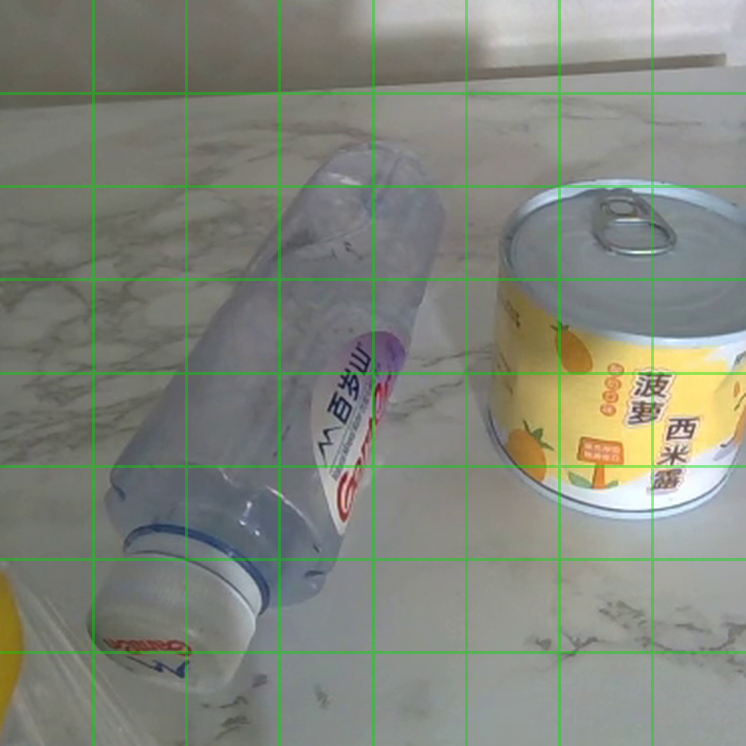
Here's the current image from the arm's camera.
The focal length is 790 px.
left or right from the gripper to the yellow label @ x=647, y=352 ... right
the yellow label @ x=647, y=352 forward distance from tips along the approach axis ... 8.7 centimetres
